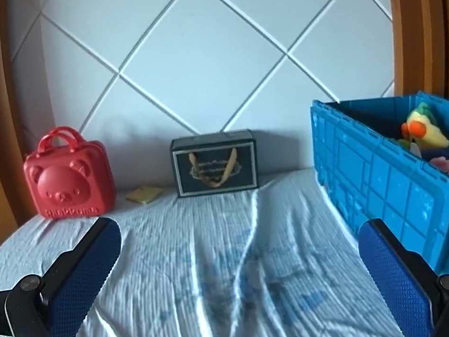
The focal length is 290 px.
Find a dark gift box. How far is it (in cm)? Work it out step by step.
Pixel: (215, 165)
Opposite edges: (173, 168), (256, 159)
Size in the image = sqrt((256 - 173)^2 + (168 - 159)^2) = 83 px
True size ≈ 27.7 cm
Distance = focal length * true size / size in the image = 290 * 27.7 / 83 = 96.8 cm
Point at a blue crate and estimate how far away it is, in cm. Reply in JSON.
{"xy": [397, 185], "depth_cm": 40.3}
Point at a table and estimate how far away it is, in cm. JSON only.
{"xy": [227, 308], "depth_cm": 50.7}
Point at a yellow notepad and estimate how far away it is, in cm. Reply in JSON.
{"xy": [145, 193], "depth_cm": 100.1}
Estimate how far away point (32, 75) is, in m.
0.90
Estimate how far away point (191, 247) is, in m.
0.71
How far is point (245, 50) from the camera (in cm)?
98.7
